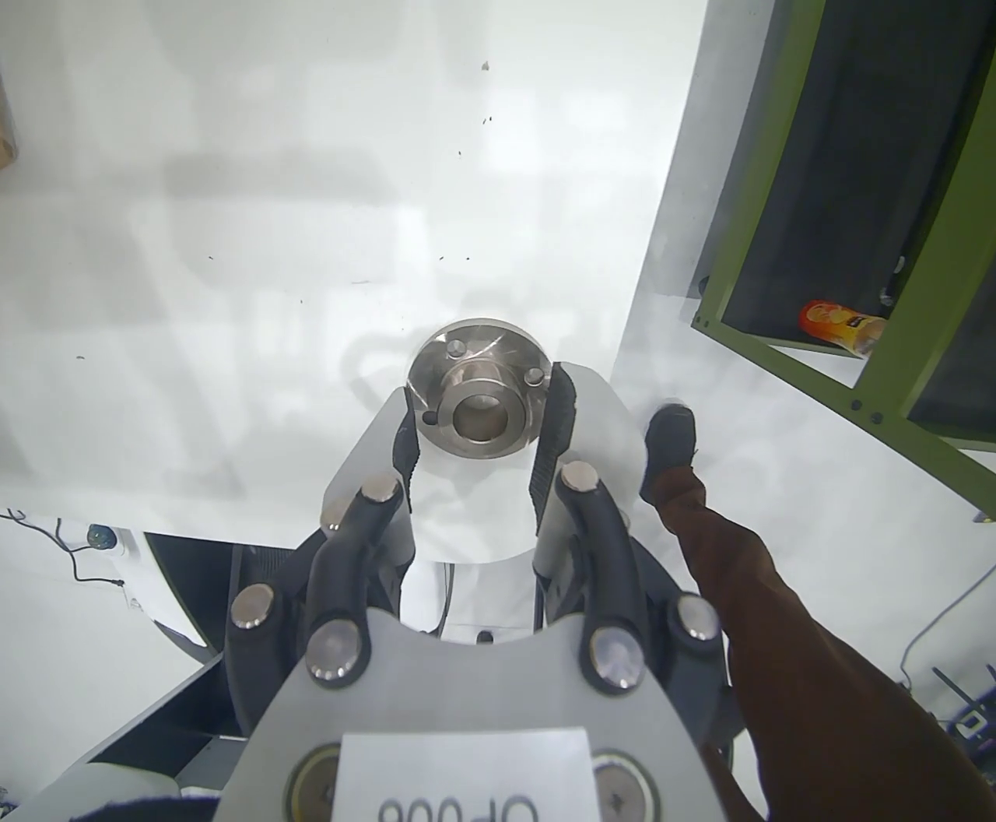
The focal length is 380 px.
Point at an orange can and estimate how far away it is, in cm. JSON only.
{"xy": [841, 326], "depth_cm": 57.5}
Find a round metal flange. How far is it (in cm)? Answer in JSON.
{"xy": [475, 356], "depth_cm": 12.9}
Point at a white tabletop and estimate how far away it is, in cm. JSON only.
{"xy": [235, 232], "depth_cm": 12.2}
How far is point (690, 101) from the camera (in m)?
0.599
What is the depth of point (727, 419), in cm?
87.8
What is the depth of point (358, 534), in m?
0.077
